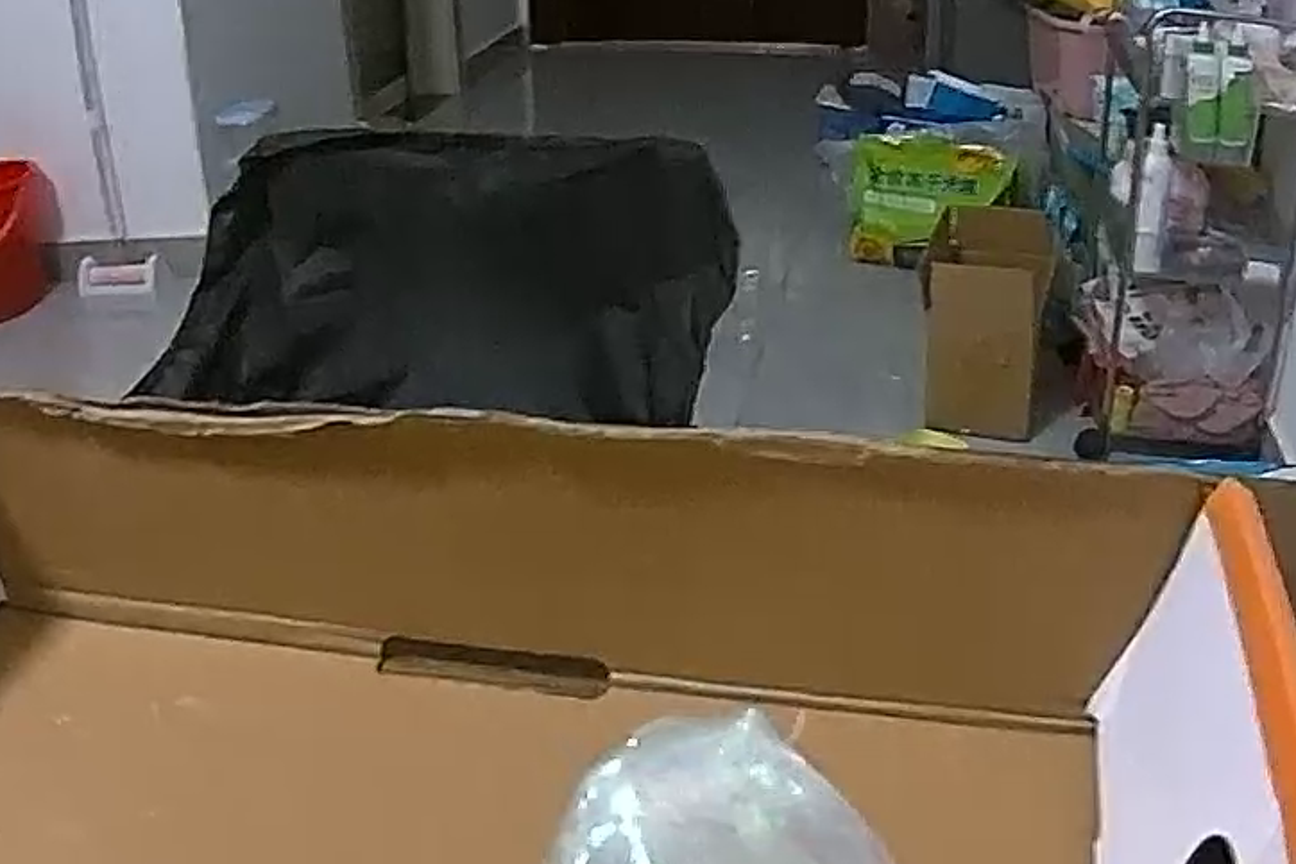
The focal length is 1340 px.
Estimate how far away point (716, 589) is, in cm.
29.9
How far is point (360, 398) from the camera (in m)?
1.179
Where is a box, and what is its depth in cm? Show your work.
Pixel: (992, 260)
Endpoints: (925, 311), (1042, 328)
Span in the image = sqrt((1042 - 925)^2 + (328 - 311)^2) = 118 px
Actual span: about 17.7 cm
Distance from the camera = focal length * actual span / span in the image = 1340 * 17.7 / 118 = 201.0 cm
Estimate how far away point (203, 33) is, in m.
2.426
